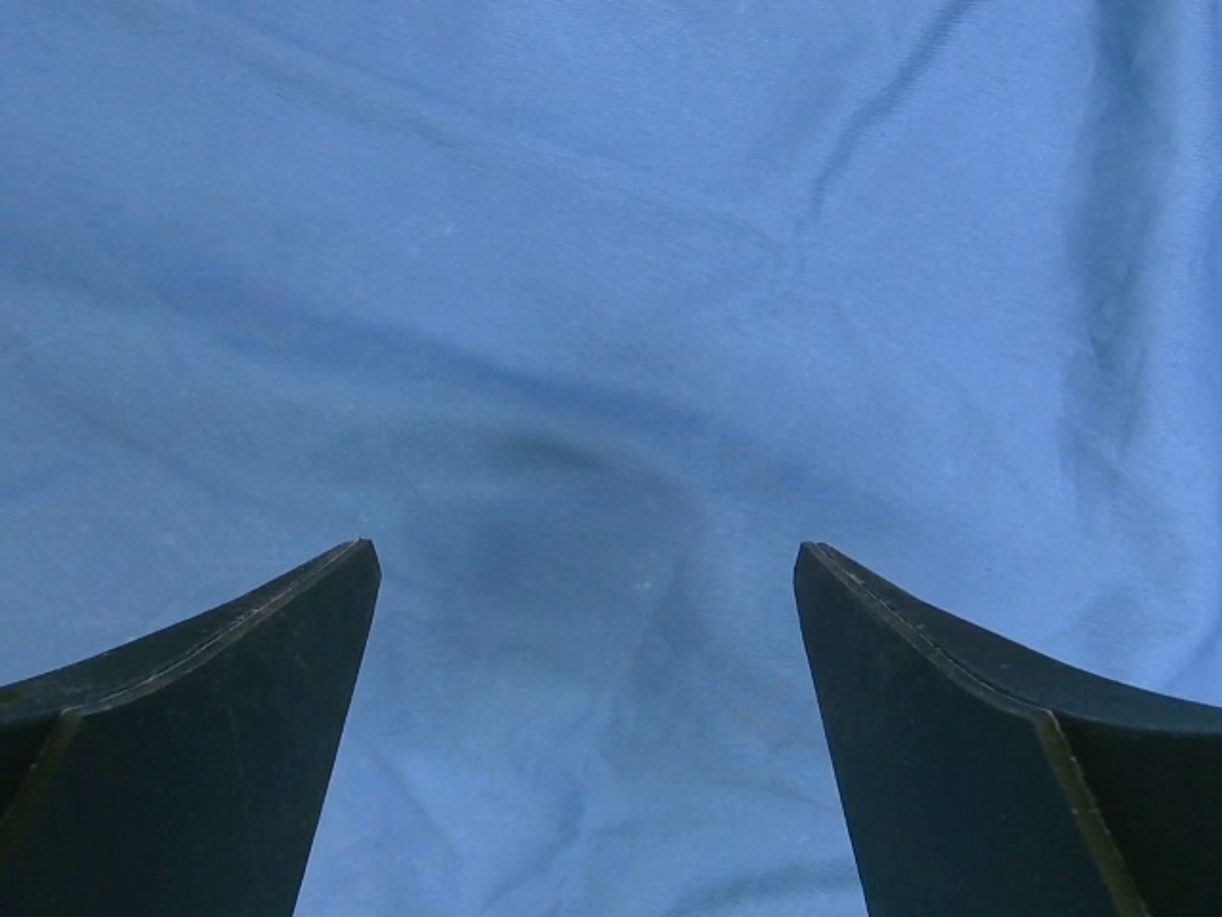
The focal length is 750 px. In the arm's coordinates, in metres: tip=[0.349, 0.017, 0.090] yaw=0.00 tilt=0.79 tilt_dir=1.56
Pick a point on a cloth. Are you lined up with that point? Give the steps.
Cloth: at (613, 300)
Spot straight below the gripper: (592, 510)
Gap right in the picture: about 0.007 m
Gap up in the picture: about 0.060 m
Picture right, in the arm's axes = (cos(yaw), sin(yaw)) = (cos(0.00), sin(0.00)) = (1.000, 0.000)
Picture up, in the arm's axes = (-sin(yaw), cos(yaw)) = (0.000, 1.000)
Move = gap right * picture right + gap up * picture up = 0.007 * (1.000, 0.000) + 0.060 * (0.000, 1.000) = (0.007, 0.060) m
Goal = tip + move = (0.349, 0.017) + (0.007, 0.060) = (0.356, 0.077) m
Length of the move = sqrt(0.007^2 + 0.060^2) = 0.060 m
Lined up (within 0.02 m)? 0.060 >= 0.02, so no
